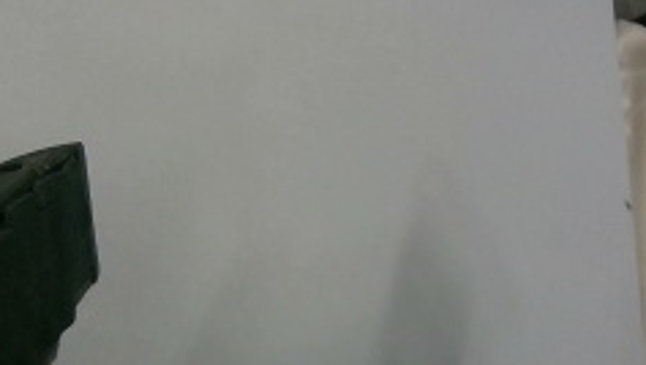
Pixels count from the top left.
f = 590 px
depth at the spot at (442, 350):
5.8 in
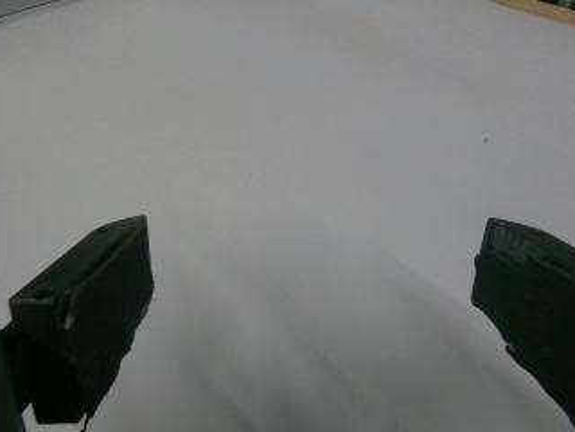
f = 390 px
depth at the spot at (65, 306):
2.4 in
